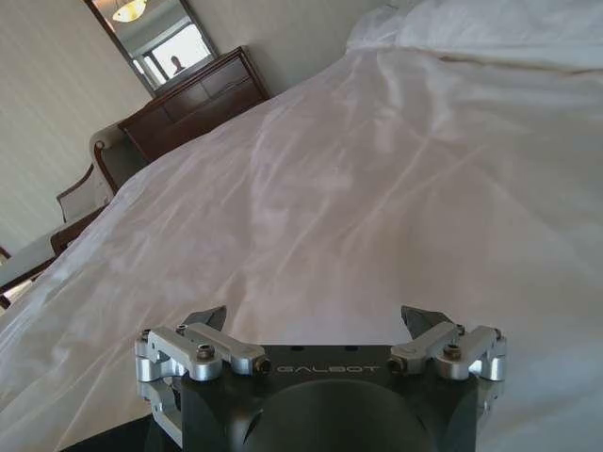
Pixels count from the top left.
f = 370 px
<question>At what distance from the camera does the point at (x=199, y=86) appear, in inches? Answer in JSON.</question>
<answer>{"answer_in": 110.9}</answer>
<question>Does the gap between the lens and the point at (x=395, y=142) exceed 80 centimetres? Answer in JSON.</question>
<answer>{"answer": false}</answer>
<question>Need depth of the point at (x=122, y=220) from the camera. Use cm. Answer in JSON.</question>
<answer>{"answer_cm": 85.0}</answer>
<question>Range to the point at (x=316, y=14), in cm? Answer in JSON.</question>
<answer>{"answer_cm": 304.0}</answer>
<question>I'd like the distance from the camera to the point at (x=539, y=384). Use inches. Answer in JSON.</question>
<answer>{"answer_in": 6.4}</answer>
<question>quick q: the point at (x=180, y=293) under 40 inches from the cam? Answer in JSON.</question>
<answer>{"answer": true}</answer>
